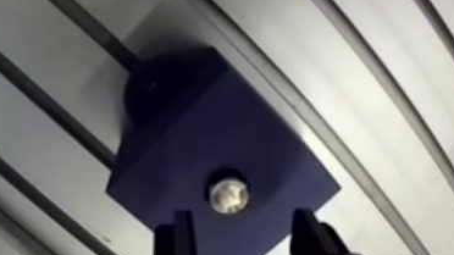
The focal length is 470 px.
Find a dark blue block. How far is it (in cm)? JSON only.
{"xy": [208, 128], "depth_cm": 19.0}
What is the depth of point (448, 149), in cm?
26.3
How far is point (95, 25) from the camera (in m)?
0.246
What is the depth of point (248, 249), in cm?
21.3
